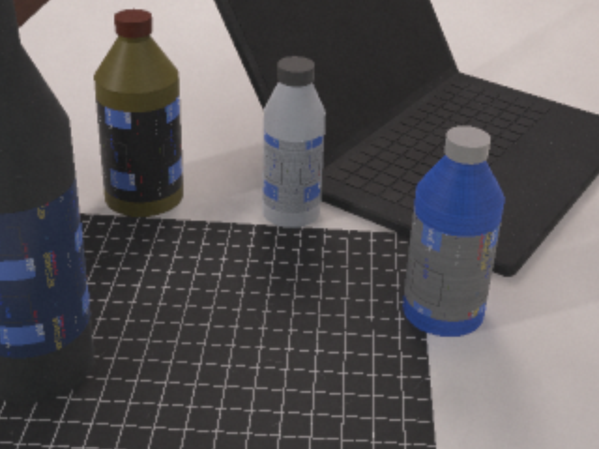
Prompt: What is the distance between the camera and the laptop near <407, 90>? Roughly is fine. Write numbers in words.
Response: Thirty-eight inches.

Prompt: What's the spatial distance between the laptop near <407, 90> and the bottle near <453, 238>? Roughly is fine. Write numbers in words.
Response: Fourteen inches.

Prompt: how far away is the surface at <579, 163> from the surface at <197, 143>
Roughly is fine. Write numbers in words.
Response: Fifteen inches.

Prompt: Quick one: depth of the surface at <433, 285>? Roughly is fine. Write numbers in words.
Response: Twenty-six inches.

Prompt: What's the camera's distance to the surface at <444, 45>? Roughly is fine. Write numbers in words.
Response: Forty inches.

